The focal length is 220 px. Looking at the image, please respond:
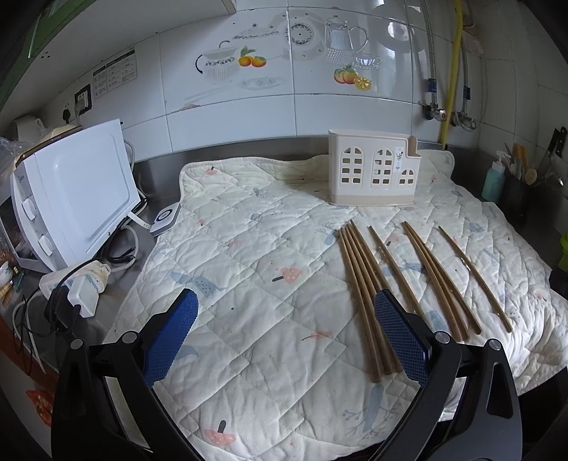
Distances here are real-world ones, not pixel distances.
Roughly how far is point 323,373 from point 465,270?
255 mm

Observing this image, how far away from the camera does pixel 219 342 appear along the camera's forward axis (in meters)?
0.194

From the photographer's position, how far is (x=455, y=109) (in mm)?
440

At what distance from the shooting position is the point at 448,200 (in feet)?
1.399

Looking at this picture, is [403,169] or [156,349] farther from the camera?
[403,169]

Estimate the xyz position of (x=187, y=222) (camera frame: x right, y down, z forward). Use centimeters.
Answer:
(-19.5, -1.4, 40.4)

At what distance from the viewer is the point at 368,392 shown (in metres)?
0.141

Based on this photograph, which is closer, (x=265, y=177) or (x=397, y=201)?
(x=397, y=201)

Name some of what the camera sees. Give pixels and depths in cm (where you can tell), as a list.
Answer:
- white appliance (74,198)
- quilted mat (248,269): 28.6 cm

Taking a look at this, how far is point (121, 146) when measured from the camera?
0.390m

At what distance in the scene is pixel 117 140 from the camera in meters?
0.373

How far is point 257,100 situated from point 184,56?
0.236 metres

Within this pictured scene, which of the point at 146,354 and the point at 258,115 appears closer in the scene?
the point at 146,354

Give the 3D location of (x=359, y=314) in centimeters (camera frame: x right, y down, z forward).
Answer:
(8.0, 9.3, 21.7)

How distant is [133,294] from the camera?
24.3cm

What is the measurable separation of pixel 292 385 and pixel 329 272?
0.499ft

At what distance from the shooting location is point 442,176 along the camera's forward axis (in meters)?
0.534

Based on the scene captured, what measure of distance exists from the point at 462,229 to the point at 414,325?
0.387 m
